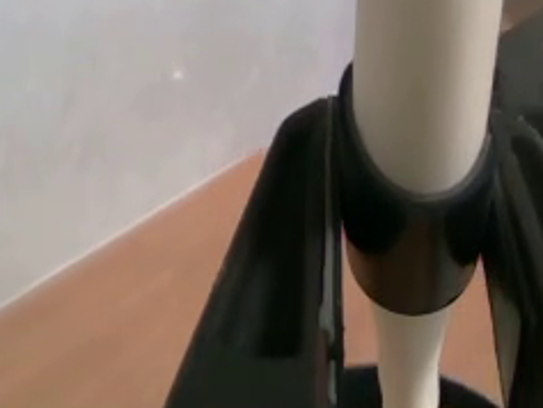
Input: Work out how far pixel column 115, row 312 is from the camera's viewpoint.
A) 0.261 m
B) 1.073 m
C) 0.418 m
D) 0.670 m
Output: D) 0.670 m
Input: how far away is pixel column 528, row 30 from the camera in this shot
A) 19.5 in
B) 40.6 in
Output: B) 40.6 in
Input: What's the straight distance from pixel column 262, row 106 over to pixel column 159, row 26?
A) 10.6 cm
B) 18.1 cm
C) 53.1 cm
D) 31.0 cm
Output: B) 18.1 cm
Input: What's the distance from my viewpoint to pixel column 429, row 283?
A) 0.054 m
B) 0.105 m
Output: B) 0.105 m
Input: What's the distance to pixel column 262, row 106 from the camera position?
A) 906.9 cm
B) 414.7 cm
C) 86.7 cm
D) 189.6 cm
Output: C) 86.7 cm
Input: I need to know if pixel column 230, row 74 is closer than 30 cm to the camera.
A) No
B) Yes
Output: A) No
